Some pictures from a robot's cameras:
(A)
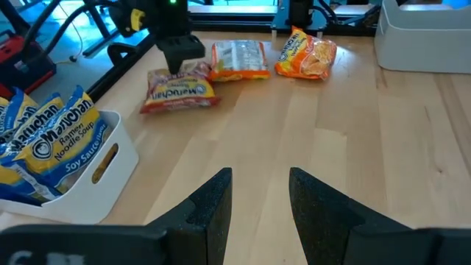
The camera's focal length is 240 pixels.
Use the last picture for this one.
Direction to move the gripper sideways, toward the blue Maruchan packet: left.
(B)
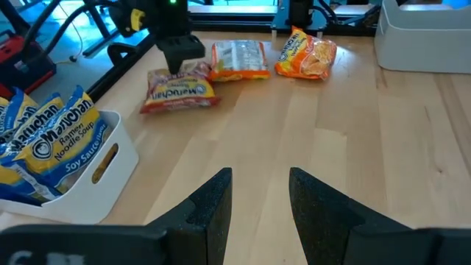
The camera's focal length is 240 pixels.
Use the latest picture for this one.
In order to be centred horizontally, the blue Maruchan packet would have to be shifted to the right.
